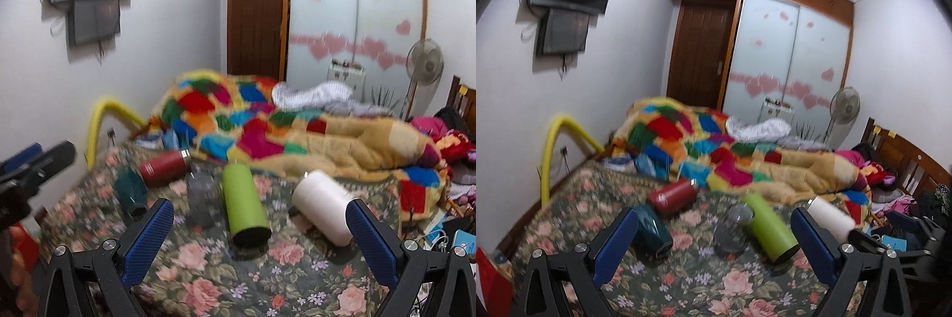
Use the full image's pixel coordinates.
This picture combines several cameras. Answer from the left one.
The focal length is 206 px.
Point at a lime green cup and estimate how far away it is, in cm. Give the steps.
Position in the image: (244, 203)
Opposite edges: (226, 211), (261, 200)
Size in pixels = sqrt((261 - 226)^2 + (211 - 200)^2) = 37 px
Physical size ≈ 6.2 cm
Distance = focal length * physical size / size in pixels = 206 * 6.2 / 37 = 34.5 cm
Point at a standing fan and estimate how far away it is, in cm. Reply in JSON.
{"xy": [423, 64], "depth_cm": 117.7}
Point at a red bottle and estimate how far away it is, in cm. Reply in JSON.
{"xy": [164, 168], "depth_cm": 42.9}
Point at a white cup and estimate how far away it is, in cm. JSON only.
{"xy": [322, 206], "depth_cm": 31.1}
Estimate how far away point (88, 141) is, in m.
1.03
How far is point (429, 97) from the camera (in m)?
1.42
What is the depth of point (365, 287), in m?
0.24
